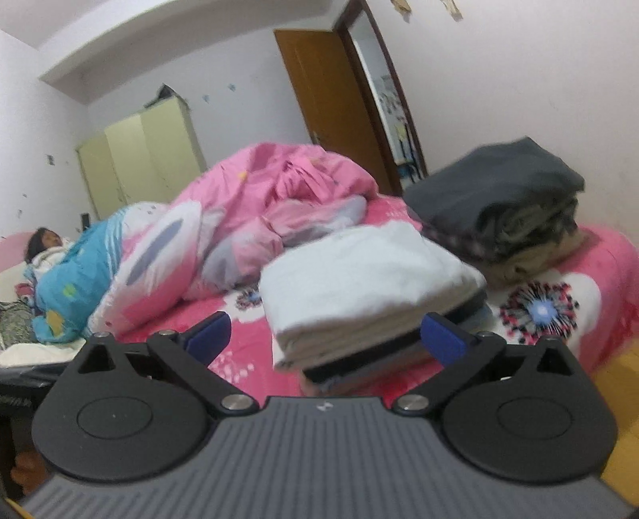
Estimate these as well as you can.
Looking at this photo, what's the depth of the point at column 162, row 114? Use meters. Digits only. 2.210
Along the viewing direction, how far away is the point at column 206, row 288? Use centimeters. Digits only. 81.8
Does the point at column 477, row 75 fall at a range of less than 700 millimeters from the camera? No
